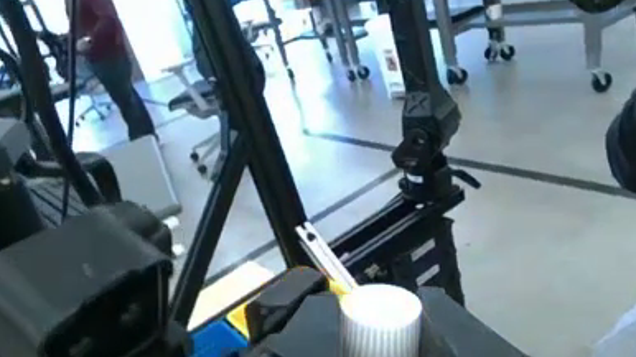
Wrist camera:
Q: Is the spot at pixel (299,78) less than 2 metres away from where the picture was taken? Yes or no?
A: No.
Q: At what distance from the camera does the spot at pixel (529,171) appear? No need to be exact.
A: Somewhere near 2.5 metres.
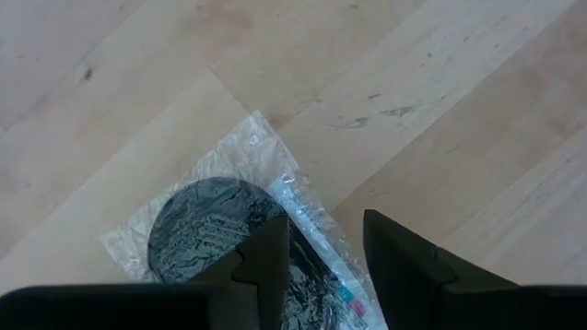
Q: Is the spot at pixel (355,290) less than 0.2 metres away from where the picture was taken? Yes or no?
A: Yes.
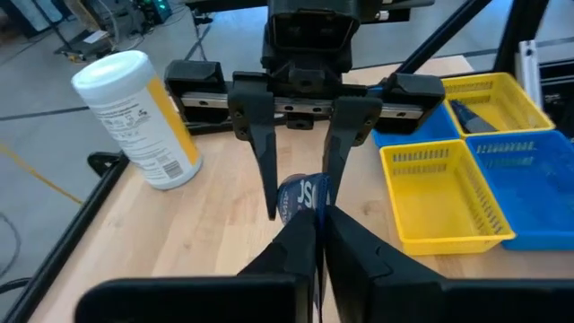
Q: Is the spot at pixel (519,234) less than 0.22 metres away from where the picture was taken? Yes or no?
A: No.
